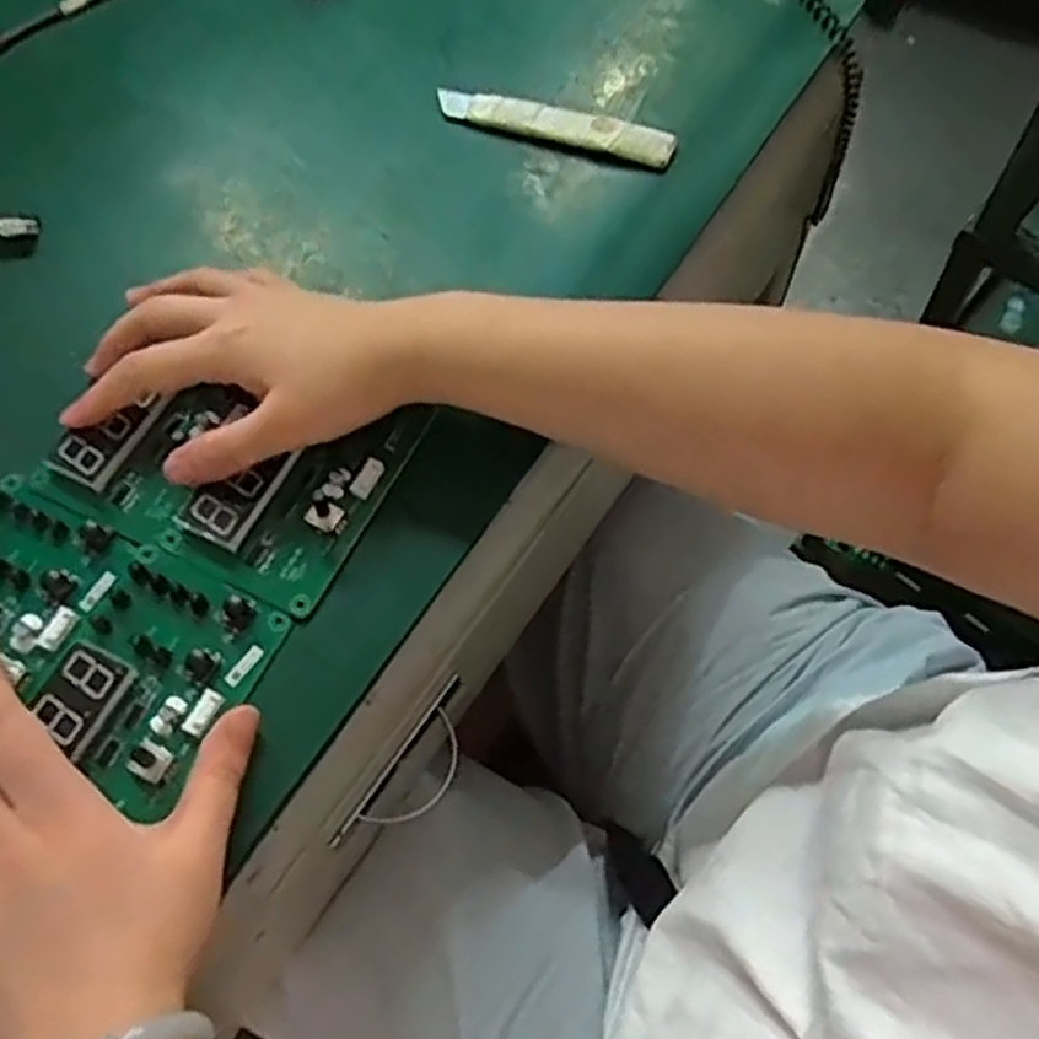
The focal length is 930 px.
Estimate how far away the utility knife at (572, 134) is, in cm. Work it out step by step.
Edge pixels: (436, 95), (674, 153)
Real span across the view ≈ 13.6 cm
Span in the image = √((674 - 436)² + (153 - 95)²) = 245 px
Distance from the camera = focal length × real span / span in the image = 930 × 13.6 / 245 = 51.6 cm
